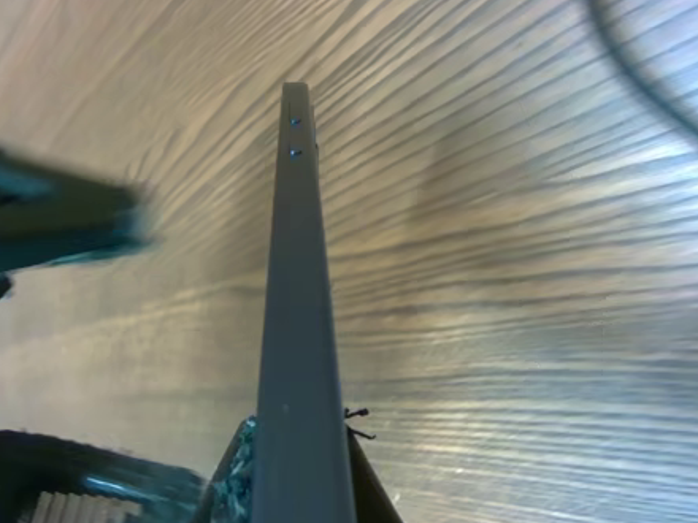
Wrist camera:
extra camera distance pixel 230,40 compared to pixel 408,92 ... 81 mm.
camera-to-pixel 195,316 distance ... 372 mm.
shallower of pixel 641,190 and pixel 292,38 ... Pixel 641,190.
